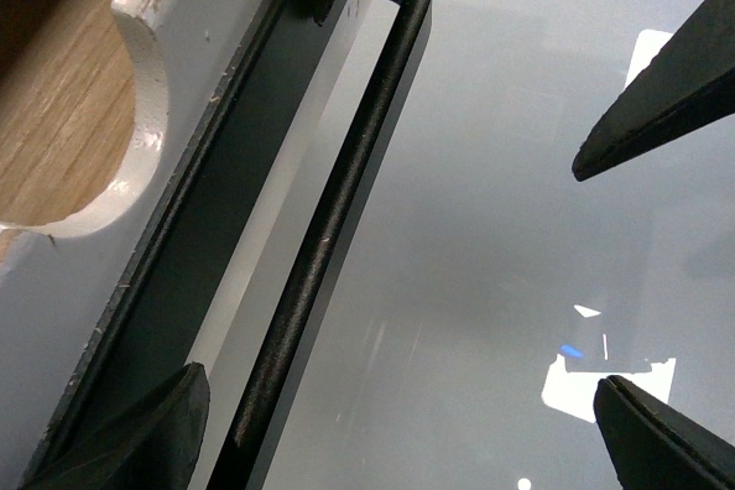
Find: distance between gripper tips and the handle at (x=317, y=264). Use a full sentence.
The distance separating the handle at (x=317, y=264) from the fingertips is 3.0 cm.
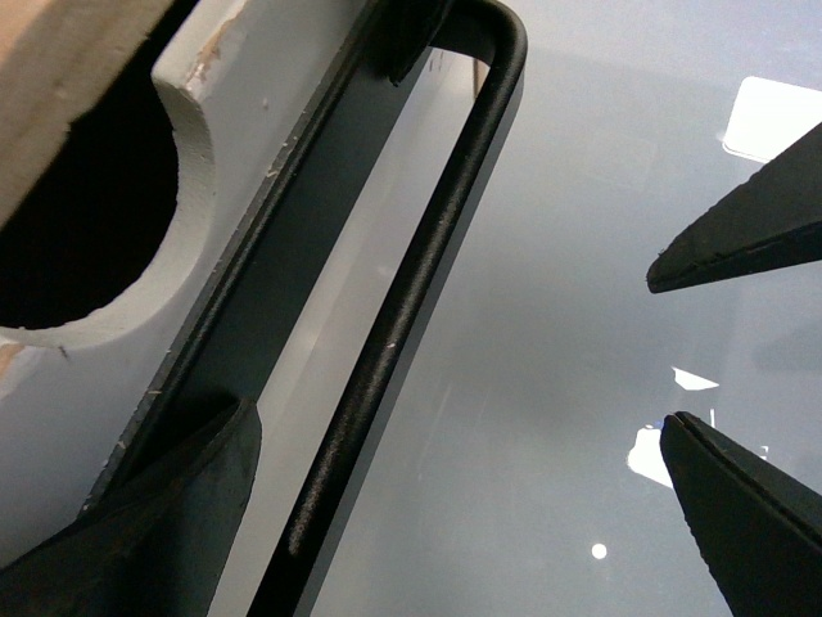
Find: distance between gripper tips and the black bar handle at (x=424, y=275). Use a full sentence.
The distance separating the black bar handle at (x=424, y=275) from the fingertips is 3.1 cm.
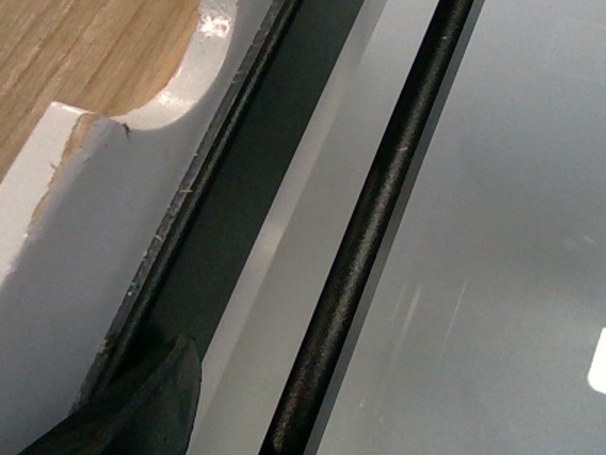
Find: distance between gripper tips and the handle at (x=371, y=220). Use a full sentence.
The distance separating the handle at (x=371, y=220) from the fingertips is 2.7 cm.
